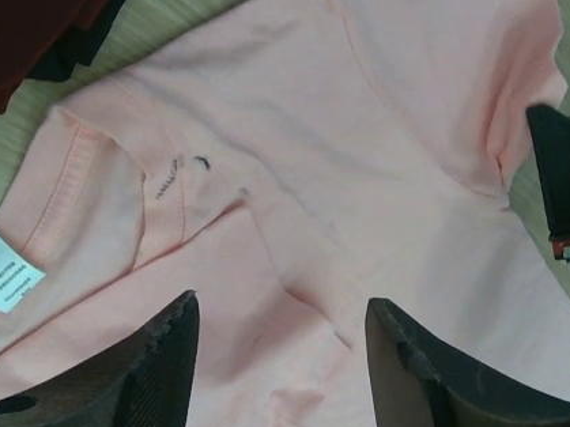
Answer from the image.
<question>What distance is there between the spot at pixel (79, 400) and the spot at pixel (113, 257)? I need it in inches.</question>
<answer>I'd say 7.9 in.</answer>
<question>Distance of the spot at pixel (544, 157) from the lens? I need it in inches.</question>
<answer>13.1 in or so.</answer>
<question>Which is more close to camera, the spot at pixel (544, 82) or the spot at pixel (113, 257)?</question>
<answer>The spot at pixel (113, 257), it seems.</answer>
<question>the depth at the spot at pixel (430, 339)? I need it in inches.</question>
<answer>Around 4.2 in.</answer>
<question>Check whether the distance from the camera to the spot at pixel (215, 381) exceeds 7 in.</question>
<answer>Yes</answer>
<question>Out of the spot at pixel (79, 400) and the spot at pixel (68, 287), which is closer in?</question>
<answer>The spot at pixel (79, 400) is closer to the camera.</answer>
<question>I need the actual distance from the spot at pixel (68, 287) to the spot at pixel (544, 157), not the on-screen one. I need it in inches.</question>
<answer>11.3 in</answer>
